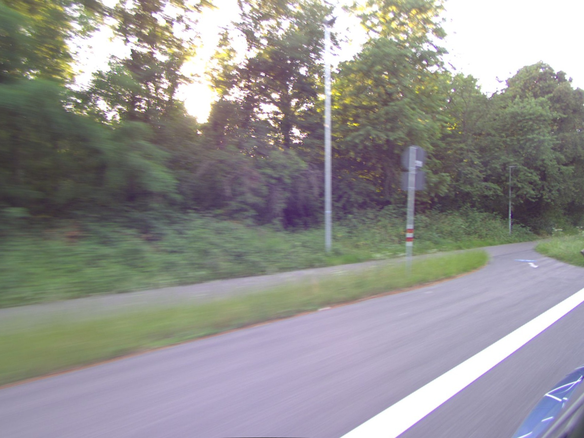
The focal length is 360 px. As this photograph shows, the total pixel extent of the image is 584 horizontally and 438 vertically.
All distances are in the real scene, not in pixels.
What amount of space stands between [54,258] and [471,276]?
33.8 feet

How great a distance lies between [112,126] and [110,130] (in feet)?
0.49

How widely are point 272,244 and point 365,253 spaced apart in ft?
14.8

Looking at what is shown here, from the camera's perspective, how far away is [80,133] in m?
8.94

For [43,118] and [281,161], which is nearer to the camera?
[43,118]

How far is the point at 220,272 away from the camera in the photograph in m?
9.49

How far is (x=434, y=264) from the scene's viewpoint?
970 centimetres

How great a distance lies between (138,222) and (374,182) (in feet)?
53.9

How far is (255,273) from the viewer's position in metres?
10.2

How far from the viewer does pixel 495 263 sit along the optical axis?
12.7 metres

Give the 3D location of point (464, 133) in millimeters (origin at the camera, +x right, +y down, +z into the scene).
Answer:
(13532, -6491, 29540)

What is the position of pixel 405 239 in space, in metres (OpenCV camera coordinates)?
(5.51, 0.95, 18.12)

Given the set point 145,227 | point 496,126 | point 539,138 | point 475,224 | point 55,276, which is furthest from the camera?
point 496,126

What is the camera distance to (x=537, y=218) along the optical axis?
1357 inches

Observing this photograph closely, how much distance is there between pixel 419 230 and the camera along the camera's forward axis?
61.0 feet

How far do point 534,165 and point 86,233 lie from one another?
1265 inches

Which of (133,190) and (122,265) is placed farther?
(133,190)

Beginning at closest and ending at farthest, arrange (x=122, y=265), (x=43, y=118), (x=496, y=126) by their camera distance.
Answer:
1. (x=122, y=265)
2. (x=43, y=118)
3. (x=496, y=126)

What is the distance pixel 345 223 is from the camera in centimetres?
1878

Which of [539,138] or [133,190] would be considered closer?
[133,190]

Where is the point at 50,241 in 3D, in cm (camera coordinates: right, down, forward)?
(-631, 57, 906)

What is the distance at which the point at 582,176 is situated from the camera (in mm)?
31502

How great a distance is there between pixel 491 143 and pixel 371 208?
19923 mm
